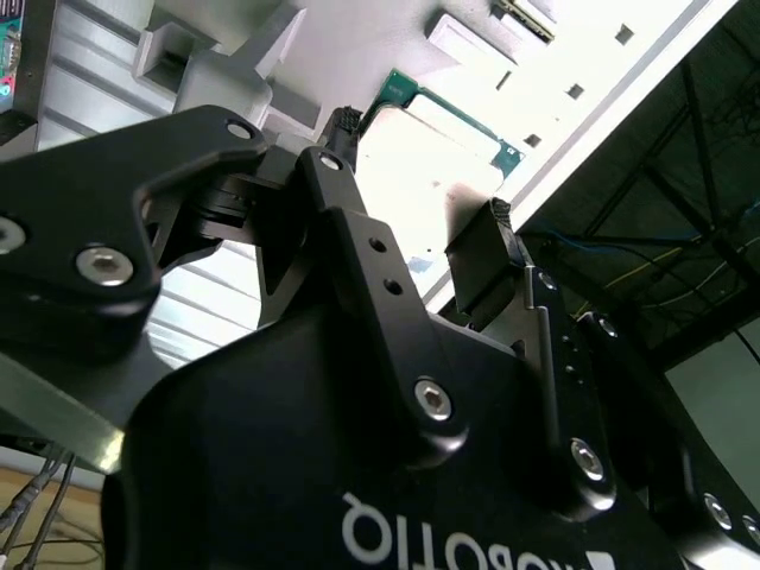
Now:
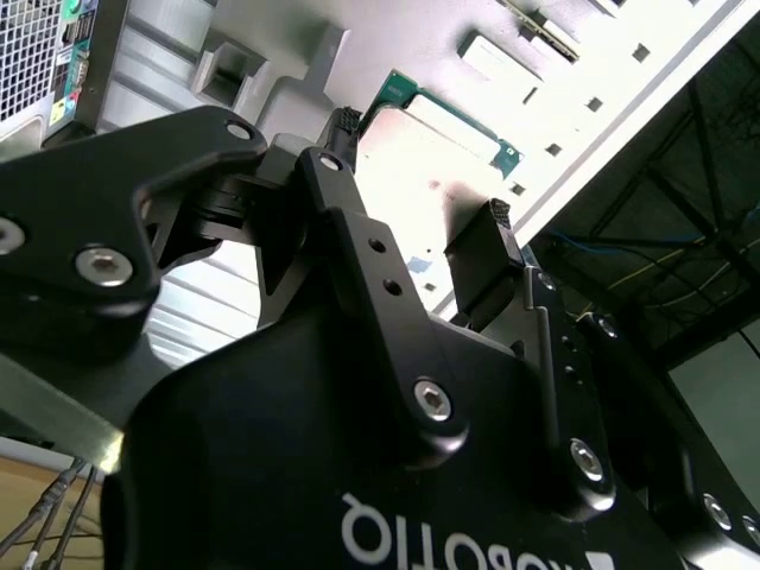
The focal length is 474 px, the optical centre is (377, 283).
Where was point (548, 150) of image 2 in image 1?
[526, 141]
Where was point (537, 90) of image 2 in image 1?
[511, 75]
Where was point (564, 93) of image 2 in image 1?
[542, 78]
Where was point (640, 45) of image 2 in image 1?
[624, 27]
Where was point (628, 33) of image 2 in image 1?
[608, 12]
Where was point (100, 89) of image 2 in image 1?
[38, 74]
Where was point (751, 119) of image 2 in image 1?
[749, 115]
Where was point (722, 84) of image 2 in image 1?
[719, 79]
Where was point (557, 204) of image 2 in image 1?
[537, 199]
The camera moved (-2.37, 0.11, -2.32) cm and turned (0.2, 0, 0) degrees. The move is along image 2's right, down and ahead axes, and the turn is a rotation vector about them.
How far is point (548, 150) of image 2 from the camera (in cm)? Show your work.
Match in image 1: (526, 141)
Lens distortion: small
With the camera's turn undone = (526, 141) rotated by (-0.2, 0, 0) degrees = (526, 143)
Parallax in x = 526 - 548 = -22 px
Pixels from centre = 526 - 377 = 149 px
Depth = (focal length · move right - pixels from centre · move ahead) / parallax = (474 · (-2.37) - 149 · (-2.32)) / (-22) = (-1123.38 - (-345.68)) / (-22) = -777.7 / (-22) = 35.4 cm
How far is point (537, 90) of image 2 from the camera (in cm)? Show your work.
Match in image 1: (511, 75)
Lens distortion: small
With the camera's turn undone = (511, 75) rotated by (-0.2, 0, 0) degrees = (511, 77)
Parallax in x = 511 - 537 = -26 px
Pixels from centre = 511 - 377 = 134 px
Depth = (focal length · move right - pixels from centre · move ahead) / parallax = (474 · (-2.37) - 134 · (-2.32)) / (-26) = (-1123.38 - (-310.88)) / (-26) = -812.5 / (-26) = 31.2 cm
